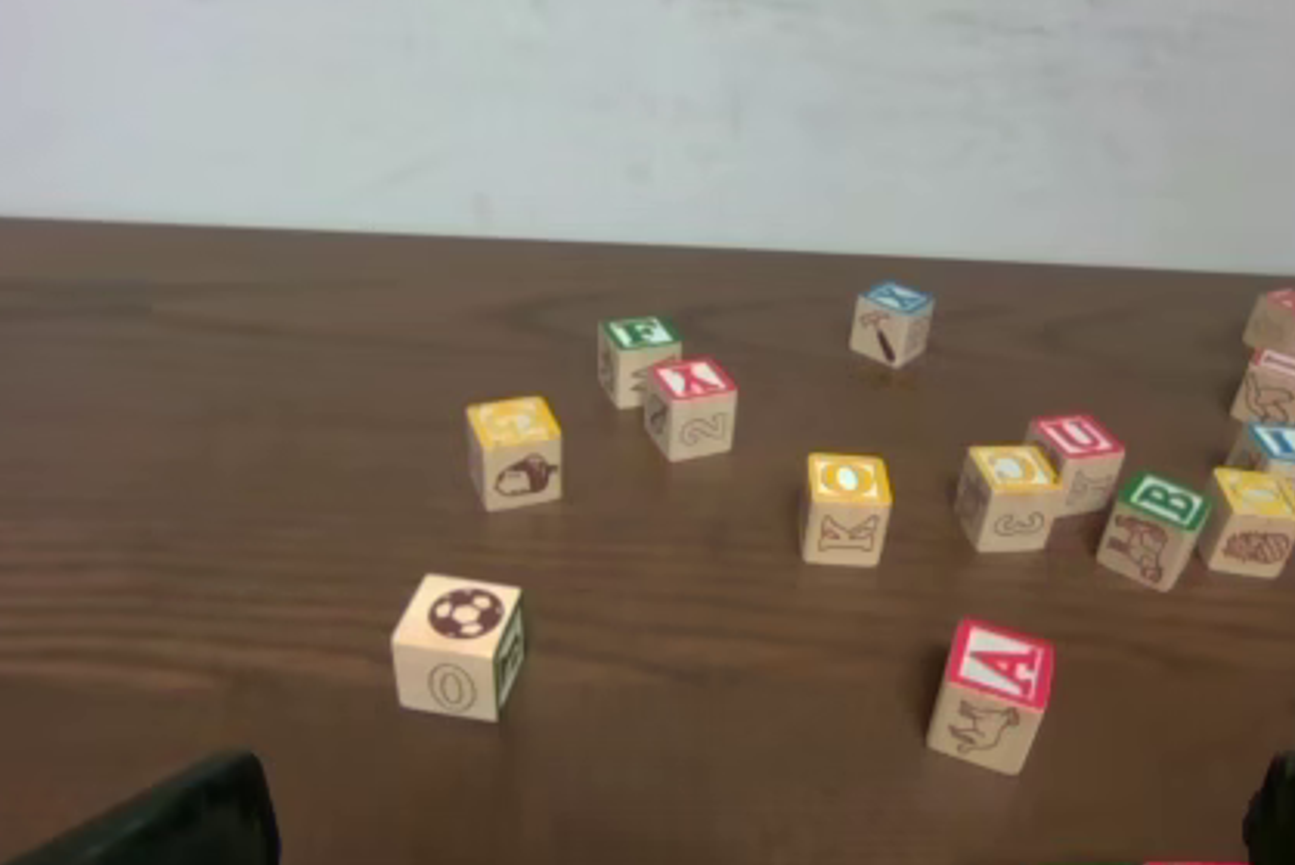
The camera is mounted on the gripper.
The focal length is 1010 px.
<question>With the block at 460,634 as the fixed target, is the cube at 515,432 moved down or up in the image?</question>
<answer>down</answer>
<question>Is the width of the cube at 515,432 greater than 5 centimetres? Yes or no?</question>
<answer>No</answer>
